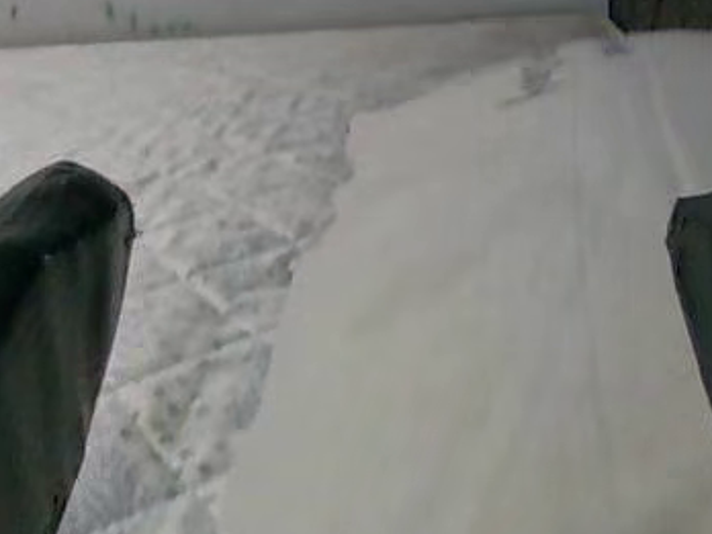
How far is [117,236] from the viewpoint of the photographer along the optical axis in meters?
0.096

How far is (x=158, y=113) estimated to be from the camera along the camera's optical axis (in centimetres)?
99.7

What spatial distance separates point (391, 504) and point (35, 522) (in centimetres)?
15.2

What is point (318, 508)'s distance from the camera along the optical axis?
23.9 cm

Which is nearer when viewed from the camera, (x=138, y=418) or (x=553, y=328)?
(x=553, y=328)

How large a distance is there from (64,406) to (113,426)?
400 mm

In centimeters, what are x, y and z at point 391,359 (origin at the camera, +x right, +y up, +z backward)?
(1.1, -2.8, -26.7)

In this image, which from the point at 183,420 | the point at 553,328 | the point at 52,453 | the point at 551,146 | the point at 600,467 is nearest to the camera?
the point at 52,453

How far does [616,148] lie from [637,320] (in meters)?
0.117

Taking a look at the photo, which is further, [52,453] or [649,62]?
[649,62]

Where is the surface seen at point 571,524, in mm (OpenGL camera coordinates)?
(47, -55, -189)

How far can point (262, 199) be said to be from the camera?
729 mm

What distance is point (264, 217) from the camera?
69.2cm

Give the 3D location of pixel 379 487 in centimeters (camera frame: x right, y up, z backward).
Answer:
(0.6, -5.7, -22.7)

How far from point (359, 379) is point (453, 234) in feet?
0.214

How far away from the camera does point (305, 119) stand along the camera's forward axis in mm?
932

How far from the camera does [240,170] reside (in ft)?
2.610

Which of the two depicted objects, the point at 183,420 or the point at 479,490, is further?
the point at 183,420

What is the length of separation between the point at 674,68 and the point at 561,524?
0.856 feet

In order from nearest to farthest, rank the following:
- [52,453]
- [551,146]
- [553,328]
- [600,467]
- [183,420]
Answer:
[52,453], [600,467], [553,328], [551,146], [183,420]

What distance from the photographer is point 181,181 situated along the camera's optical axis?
2.572 feet

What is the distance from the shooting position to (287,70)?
1.143 m
